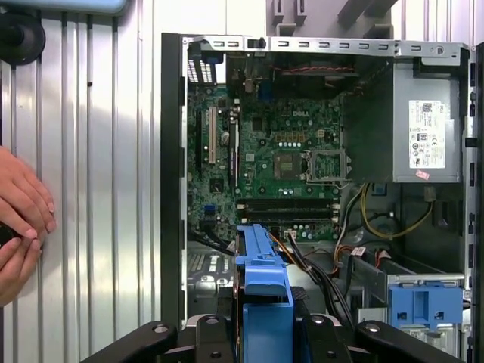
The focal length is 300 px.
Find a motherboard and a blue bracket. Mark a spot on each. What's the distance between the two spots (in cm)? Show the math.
Motherboard: at (266, 160), depth ~ 48.1 cm
Blue bracket: at (429, 305), depth ~ 33.2 cm
Gap across the image ~ 24.4 cm
Depth gap = 48.1 - 33.2 = 14.9 cm
Straight-line distance = sqrt(gap across the image**2 + depth gap**2) = sqrt(24.4**2 + 14.9**2) = 28.6 cm
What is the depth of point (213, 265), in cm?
40.0
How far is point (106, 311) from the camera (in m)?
0.487
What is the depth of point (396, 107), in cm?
34.4
